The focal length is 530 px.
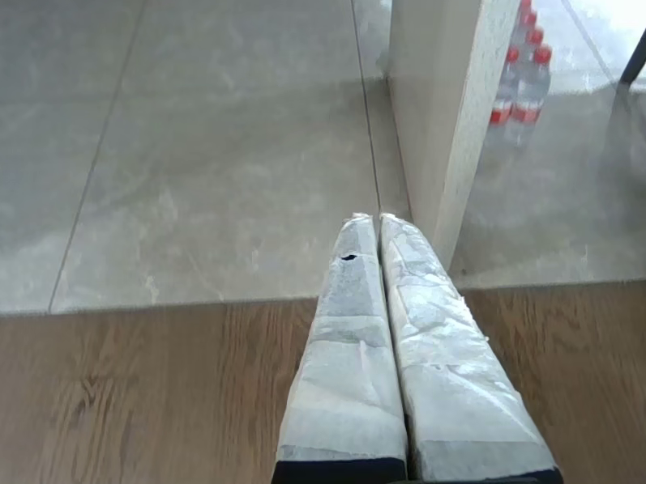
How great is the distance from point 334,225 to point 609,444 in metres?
0.592

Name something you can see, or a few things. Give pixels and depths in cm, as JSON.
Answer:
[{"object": "desk leg", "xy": [451, 105], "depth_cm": 68.9}]

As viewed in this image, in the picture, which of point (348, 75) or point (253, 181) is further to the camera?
point (348, 75)

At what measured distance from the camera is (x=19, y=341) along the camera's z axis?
2.983 ft

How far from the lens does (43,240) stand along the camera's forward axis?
1.044 meters

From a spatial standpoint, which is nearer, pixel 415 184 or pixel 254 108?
pixel 415 184

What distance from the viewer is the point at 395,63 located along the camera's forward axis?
3.885 ft

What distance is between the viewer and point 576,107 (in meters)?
1.249

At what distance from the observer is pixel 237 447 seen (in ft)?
2.596

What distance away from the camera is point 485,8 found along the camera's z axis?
549 millimetres

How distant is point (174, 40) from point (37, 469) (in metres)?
1.123

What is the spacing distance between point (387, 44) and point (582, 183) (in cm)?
63.6

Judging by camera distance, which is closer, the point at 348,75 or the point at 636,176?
the point at 636,176

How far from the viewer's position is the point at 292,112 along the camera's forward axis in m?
1.259

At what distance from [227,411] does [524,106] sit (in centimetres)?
83.5

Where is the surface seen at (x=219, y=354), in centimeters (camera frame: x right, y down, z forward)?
(-17.5, 18.9, 88.5)

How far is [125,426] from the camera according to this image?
815mm

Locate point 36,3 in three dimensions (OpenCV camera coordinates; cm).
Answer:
(-85.8, -71.5, 161.1)
